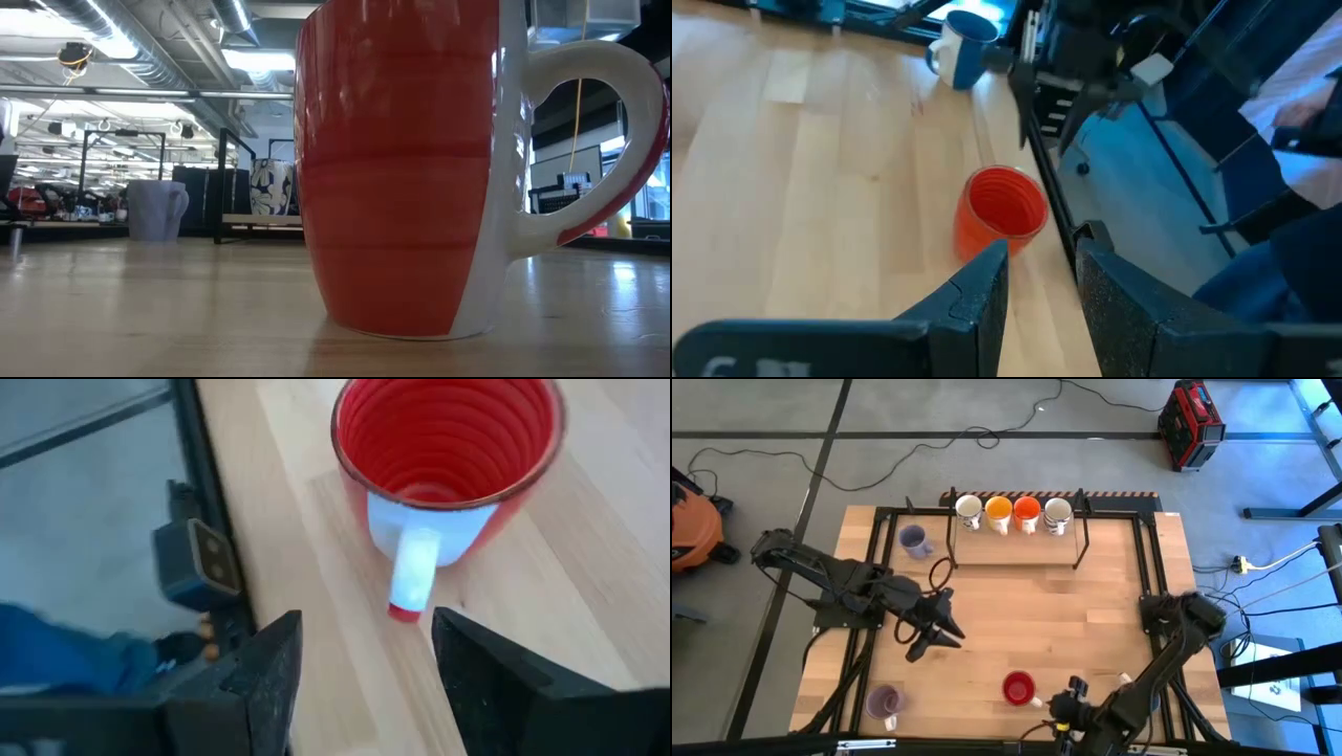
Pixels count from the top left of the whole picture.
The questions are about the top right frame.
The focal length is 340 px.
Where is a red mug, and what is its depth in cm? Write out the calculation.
Pixel: (998, 213)
Edge pixels: (955, 217), (1047, 204)
Size in the image = √((1047 - 955)² + (217 - 204)²) = 93 px
True size ≈ 9.6 cm
Depth = focal length · true size / size in the image = 340 · 9.6 / 93 = 35.1 cm
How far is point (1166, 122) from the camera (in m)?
2.657
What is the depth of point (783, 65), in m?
0.471
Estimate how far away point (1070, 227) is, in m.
0.477
